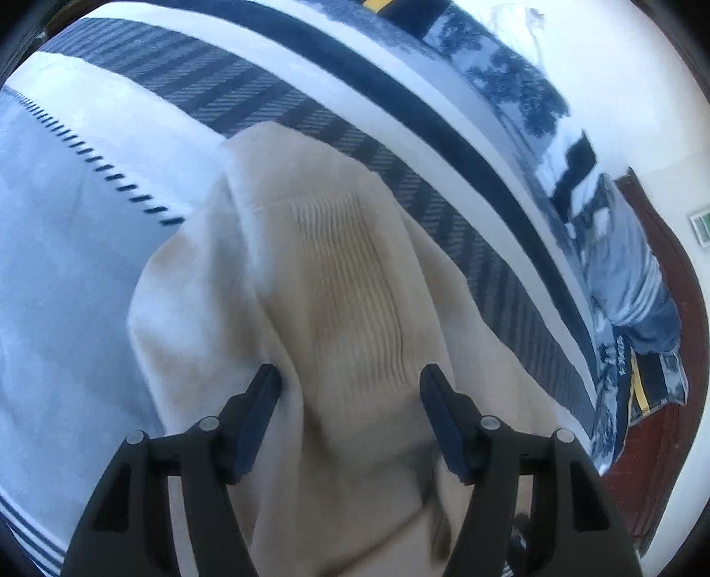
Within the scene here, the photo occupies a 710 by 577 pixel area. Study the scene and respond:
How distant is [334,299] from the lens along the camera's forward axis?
0.432 feet

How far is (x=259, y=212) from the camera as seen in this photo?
0.124m

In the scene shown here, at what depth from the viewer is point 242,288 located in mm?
122

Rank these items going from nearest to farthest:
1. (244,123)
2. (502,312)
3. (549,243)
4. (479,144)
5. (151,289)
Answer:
(151,289)
(244,123)
(502,312)
(479,144)
(549,243)

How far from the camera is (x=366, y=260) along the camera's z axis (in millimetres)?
138

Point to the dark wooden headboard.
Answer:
(694, 326)

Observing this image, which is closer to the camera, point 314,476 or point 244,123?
point 314,476

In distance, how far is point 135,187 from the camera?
115 mm

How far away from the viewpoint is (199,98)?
143mm

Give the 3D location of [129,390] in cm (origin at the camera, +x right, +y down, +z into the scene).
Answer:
(-11.0, 4.7, 9.6)

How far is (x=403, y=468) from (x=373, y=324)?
82 millimetres

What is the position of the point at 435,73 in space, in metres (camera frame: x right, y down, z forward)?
(0.157, -0.412, 0.362)

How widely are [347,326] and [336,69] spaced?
28.6 centimetres

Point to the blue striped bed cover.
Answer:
[67, 244]

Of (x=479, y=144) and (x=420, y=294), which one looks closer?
(x=420, y=294)

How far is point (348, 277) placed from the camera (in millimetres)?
135

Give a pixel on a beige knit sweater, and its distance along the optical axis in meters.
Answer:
[346,275], 0.135 meters

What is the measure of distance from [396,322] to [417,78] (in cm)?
40.5

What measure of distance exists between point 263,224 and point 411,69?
0.410 m

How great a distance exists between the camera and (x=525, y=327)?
0.971ft
